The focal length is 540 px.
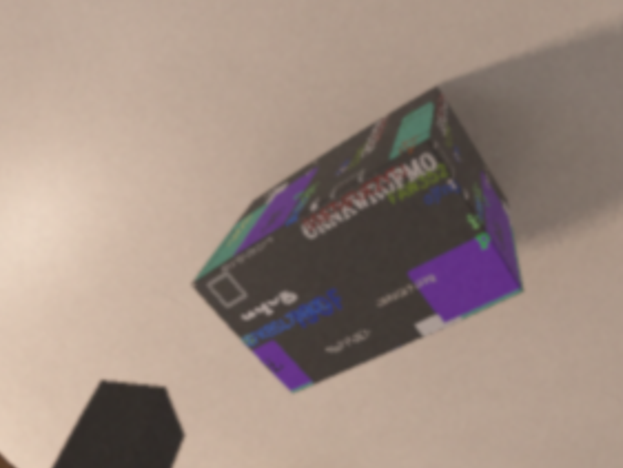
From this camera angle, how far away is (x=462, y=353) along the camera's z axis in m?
0.26

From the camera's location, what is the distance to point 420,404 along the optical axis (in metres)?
0.28

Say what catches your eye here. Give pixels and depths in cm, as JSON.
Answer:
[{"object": "box", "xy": [366, 249], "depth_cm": 16.0}]

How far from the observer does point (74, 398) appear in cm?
35.5

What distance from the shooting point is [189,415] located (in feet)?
1.08

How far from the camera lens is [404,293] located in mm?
164

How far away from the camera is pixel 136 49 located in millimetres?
222

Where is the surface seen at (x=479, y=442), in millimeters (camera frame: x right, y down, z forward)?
(95, 121, 285)

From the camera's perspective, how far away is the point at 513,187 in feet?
0.69

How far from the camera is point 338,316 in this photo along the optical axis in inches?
6.86

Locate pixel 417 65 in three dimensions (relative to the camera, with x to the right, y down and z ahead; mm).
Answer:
(39, -65, 197)
